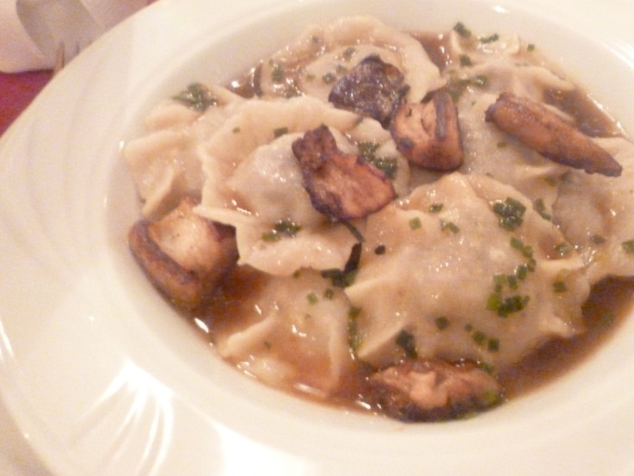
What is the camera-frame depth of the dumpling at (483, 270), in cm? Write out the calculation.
Edge pixels: (345, 289), (590, 289)
True size parallel to the image plane: about 7.8 cm
Size in the image = 590 - 345 = 245 px
Focal length: about 610 px
Depth = focal length * true size / size in the image = 610 * 7.8 / 245 = 19.4 cm
